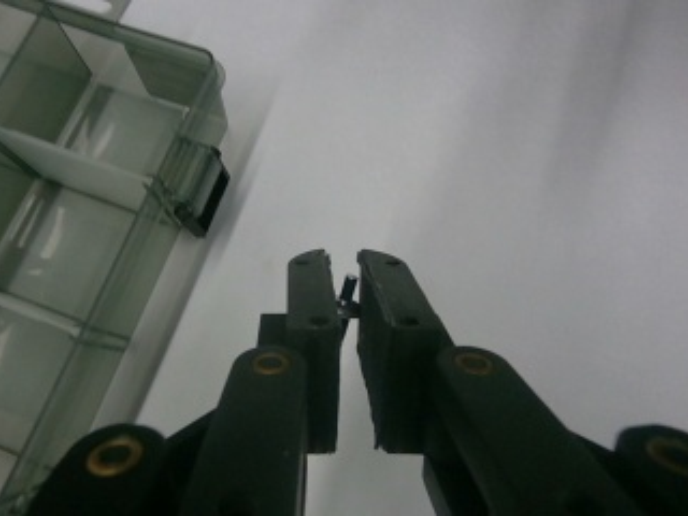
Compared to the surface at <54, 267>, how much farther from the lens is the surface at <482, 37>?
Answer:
around 0.045 m
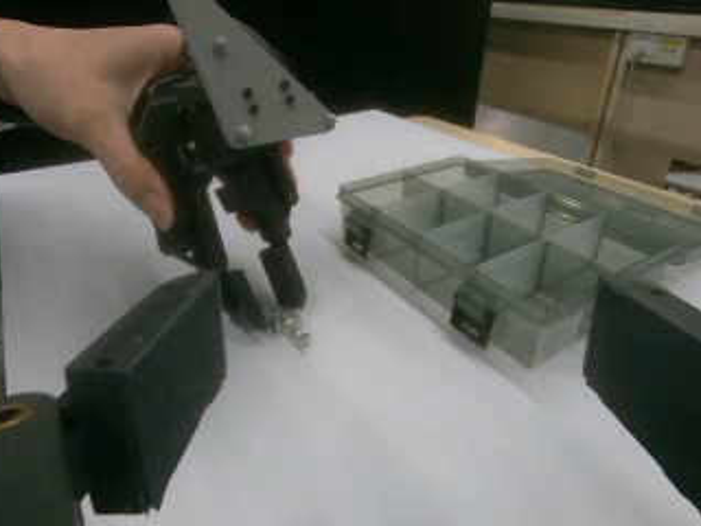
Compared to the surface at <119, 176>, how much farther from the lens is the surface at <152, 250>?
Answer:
around 0.144 m
